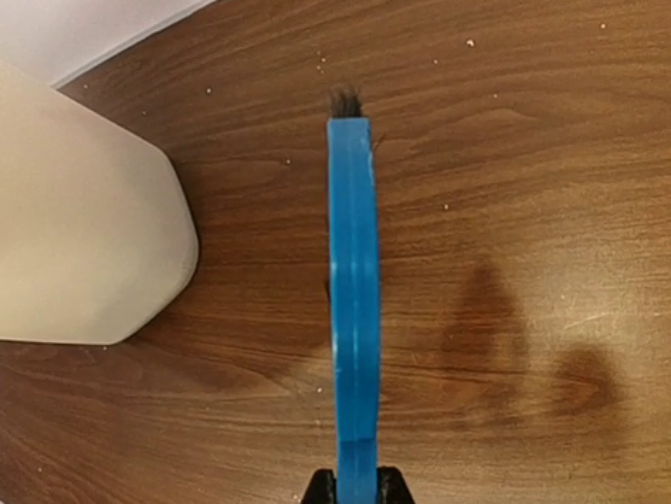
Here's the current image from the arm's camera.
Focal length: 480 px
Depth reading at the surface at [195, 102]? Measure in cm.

49.3

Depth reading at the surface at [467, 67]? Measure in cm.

34.3

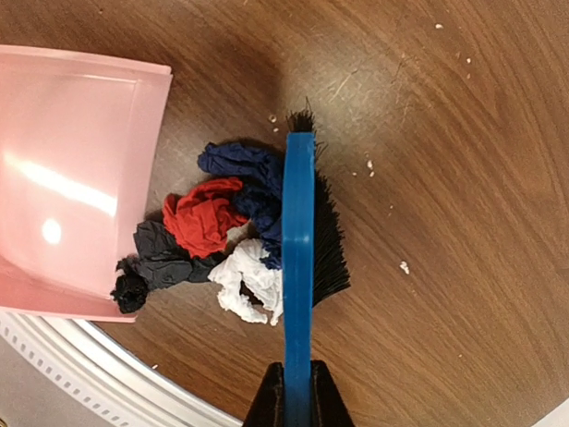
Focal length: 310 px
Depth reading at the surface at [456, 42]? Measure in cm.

11.7

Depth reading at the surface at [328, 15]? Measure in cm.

11.6

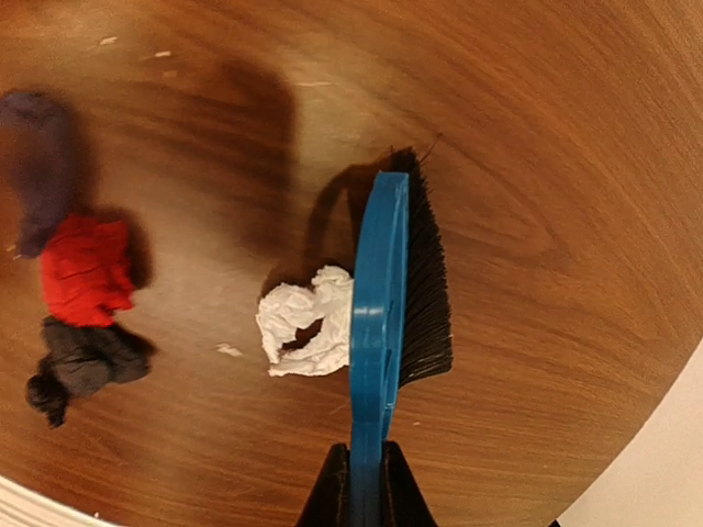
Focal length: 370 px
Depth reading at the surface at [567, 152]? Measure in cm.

13.9

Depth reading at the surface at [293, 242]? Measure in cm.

13.0

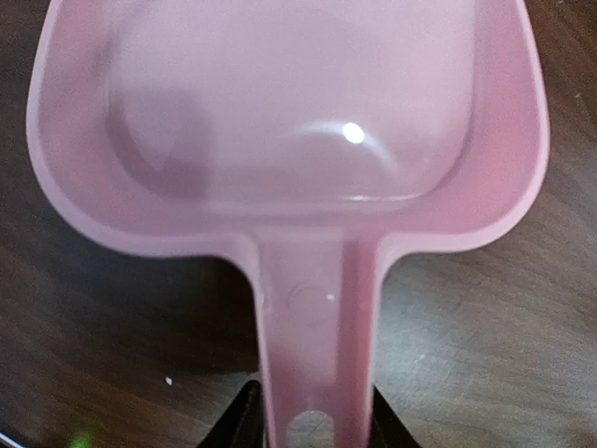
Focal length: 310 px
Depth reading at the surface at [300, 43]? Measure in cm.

8.6

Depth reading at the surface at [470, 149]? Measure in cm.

9.5

